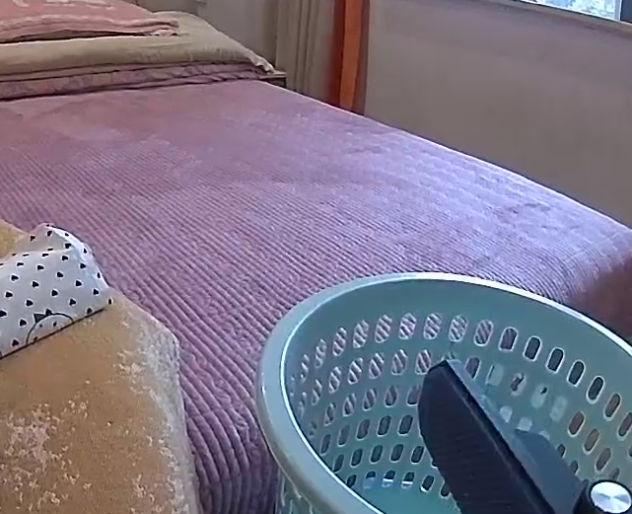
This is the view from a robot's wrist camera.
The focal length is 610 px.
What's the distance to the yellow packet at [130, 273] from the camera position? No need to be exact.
not in view
What depth does the camera see pixel [79, 142] at? No need to be exact.
46 in
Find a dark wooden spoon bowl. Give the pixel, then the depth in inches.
dark wooden spoon bowl not visible
For this image, determine the depth of pixel [19, 69]. No need to be exact.
58 in
Locate the purple-covered bed and estimate the distance from the camera (inches).
[229, 193], 40 in
